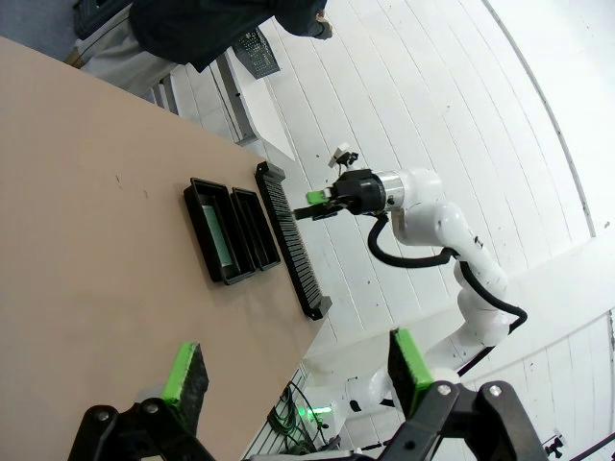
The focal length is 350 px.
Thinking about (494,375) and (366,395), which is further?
(494,375)

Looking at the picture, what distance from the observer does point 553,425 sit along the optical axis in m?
1.753

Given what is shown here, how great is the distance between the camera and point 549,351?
1.785m

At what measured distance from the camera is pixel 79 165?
0.342 metres

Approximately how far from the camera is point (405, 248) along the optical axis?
6.729ft

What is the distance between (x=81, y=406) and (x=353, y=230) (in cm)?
195.7

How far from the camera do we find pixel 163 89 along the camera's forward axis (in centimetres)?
257.0

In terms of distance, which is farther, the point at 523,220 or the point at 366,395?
the point at 523,220

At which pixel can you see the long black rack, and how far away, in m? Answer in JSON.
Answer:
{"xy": [293, 254], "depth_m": 0.998}

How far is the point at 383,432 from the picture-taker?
80.76 inches

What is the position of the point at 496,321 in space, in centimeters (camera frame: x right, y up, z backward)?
(44.9, -20.4, -71.8)

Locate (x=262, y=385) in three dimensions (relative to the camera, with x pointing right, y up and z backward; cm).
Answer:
(-7.7, -26.9, -57.6)

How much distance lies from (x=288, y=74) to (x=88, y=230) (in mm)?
2194

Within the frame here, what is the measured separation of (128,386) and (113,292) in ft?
0.341

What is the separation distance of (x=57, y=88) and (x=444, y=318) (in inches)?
84.11

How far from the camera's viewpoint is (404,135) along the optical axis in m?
2.062

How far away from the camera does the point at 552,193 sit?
182.7cm
